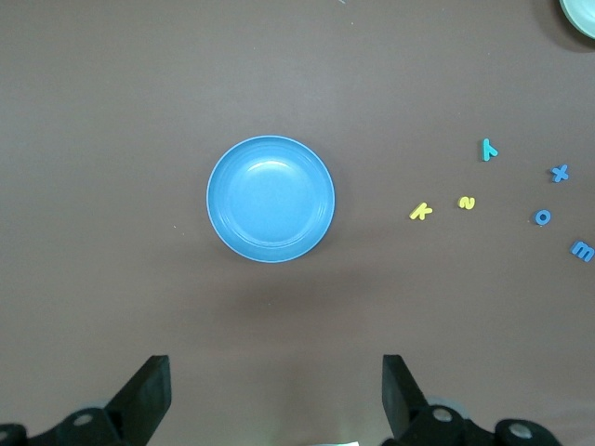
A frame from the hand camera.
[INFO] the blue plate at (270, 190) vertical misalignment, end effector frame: up 8 cm
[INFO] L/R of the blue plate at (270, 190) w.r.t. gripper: left
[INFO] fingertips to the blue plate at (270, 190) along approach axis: 42 cm
